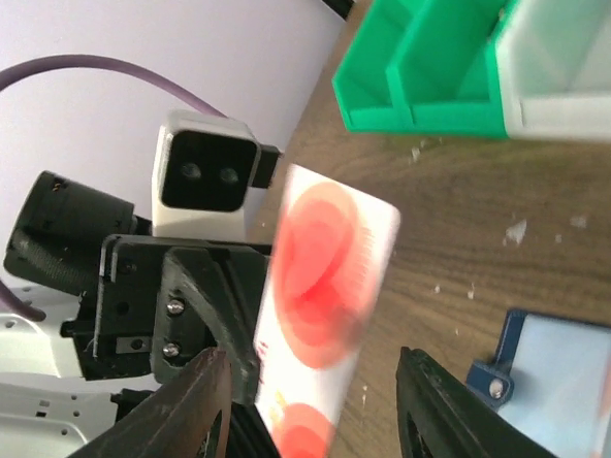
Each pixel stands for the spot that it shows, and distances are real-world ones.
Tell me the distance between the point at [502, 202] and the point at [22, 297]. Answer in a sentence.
The Euclidean distance from the point at [502, 202] to the point at [22, 297] measures 14.6 in.
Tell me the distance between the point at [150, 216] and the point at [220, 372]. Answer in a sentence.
The Euclidean distance from the point at [150, 216] to the point at [220, 372] measures 25.9 in.
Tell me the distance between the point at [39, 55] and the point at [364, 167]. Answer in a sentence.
The Euclidean distance from the point at [39, 55] to the point at [364, 167] measures 20.4 in.
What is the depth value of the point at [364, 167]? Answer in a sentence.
In this image, the depth of the point at [364, 167] is roughly 19.9 in.
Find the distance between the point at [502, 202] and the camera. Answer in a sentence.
The point at [502, 202] sits 12.7 in from the camera.
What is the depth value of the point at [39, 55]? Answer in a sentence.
Seen from the camera, the point at [39, 55] lies at a depth of 23.6 in.
